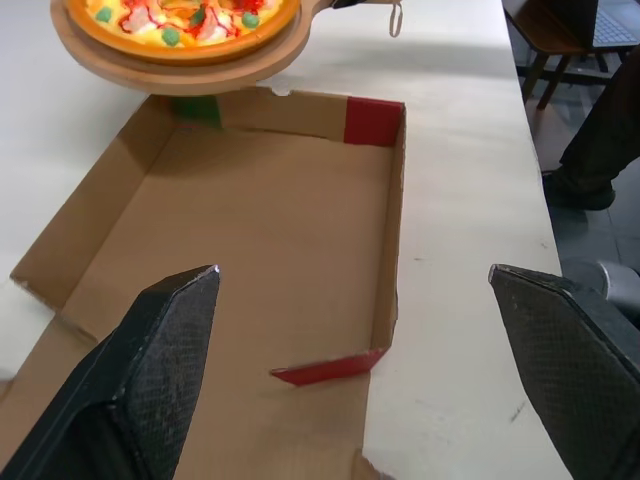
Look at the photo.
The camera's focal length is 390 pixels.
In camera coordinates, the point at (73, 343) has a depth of 235 millimetres.
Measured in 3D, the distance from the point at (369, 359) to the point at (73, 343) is 177 millimetres.
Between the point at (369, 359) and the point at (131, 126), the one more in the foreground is the point at (369, 359).
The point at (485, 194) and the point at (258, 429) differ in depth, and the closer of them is the point at (258, 429).
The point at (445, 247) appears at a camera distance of 284 millimetres.
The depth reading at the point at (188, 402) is 78 millimetres.
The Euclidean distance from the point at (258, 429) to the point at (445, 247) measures 173 millimetres.
